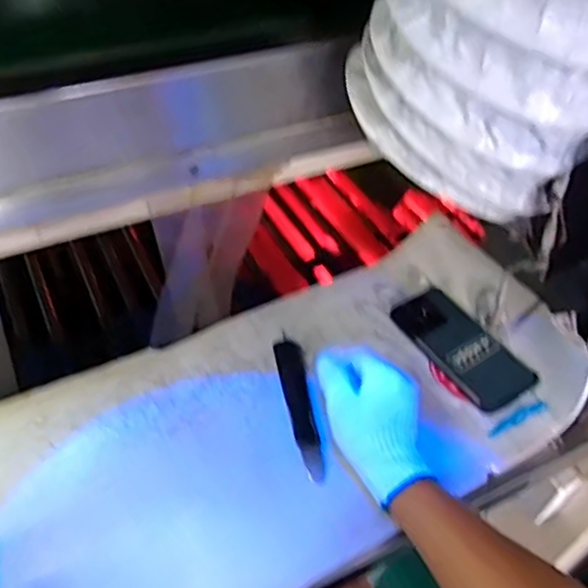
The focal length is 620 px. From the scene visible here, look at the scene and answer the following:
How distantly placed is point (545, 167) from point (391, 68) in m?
0.139

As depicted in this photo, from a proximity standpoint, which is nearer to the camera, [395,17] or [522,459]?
[395,17]

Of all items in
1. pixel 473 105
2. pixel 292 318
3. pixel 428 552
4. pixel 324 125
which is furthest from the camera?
pixel 292 318

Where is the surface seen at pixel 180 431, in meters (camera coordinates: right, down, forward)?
(-0.118, 0.143, 0.640)

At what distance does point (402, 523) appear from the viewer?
1.849 ft

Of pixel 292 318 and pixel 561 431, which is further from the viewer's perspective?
pixel 292 318

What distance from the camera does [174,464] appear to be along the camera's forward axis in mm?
618

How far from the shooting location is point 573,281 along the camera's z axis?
58.3cm

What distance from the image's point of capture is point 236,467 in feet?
2.043

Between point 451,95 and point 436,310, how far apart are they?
343 mm

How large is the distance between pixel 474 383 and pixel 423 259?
7.73 inches

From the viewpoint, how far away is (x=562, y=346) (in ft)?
2.290

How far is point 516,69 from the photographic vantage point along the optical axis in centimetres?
40.7

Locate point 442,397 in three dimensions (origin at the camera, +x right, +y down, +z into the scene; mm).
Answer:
(162, 114, 691)

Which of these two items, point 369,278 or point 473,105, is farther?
point 369,278

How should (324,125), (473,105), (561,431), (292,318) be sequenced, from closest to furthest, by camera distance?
(473,105) < (324,125) < (561,431) < (292,318)

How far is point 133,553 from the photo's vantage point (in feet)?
1.832

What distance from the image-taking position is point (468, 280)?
78.4 cm

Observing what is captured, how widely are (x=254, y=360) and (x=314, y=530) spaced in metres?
0.197

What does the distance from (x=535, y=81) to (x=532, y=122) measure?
0.036m

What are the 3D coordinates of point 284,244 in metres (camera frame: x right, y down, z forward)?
(-0.015, -0.074, 0.925)

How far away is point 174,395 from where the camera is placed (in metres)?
0.667

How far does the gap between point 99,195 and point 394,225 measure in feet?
1.760
